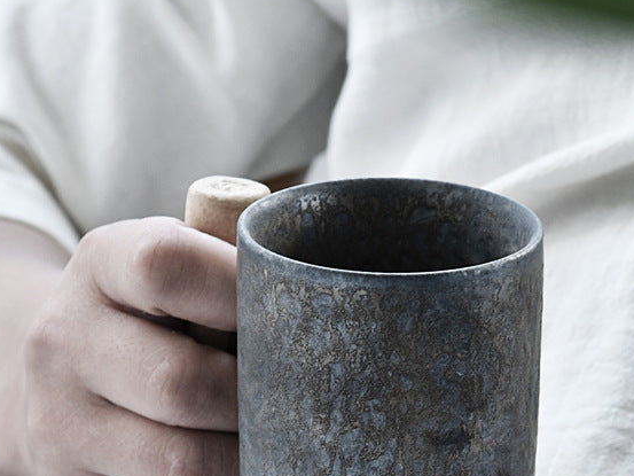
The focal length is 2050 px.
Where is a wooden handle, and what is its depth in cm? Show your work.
Location: (218, 223)
Endpoints: (209, 344), (222, 177)
Span in pixels = sqrt((222 - 209)^2 + (344 - 177)^2) = 168 px
True span ≈ 4.7 cm
Depth = focal length * true span / span in pixels = 2050 * 4.7 / 168 = 57.4 cm
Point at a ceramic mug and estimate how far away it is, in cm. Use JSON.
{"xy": [389, 405], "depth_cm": 49.6}
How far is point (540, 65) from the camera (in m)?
0.727
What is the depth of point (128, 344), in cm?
59.9
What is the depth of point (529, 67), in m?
0.734
